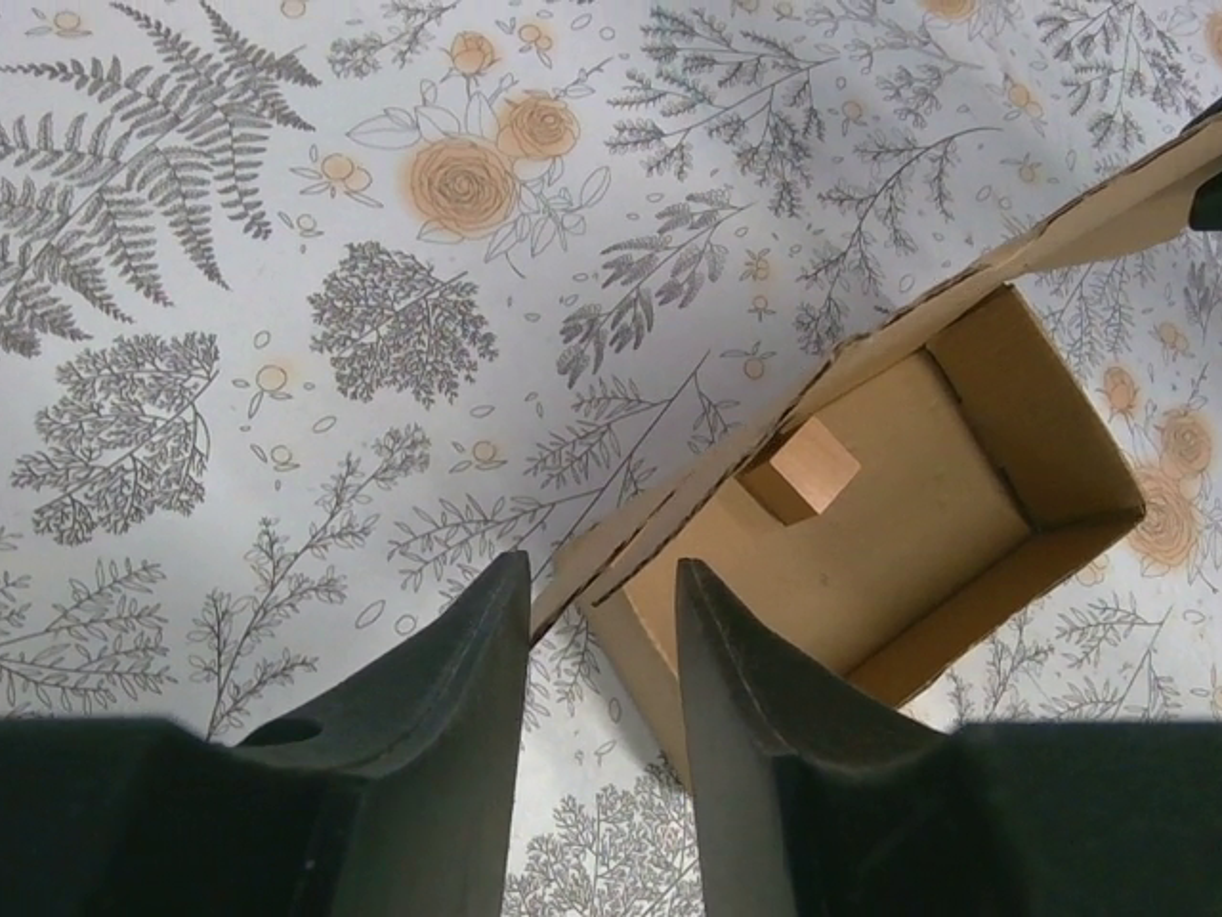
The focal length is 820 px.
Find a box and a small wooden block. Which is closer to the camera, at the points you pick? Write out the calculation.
Box: pixel (1158, 186), depth ~ 21.9 cm
Small wooden block: pixel (808, 467), depth ~ 27.9 cm
Depths: 21.9 < 27.9
Answer: box
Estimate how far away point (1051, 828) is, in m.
0.031
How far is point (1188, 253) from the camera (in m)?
0.388
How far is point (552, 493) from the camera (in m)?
0.281
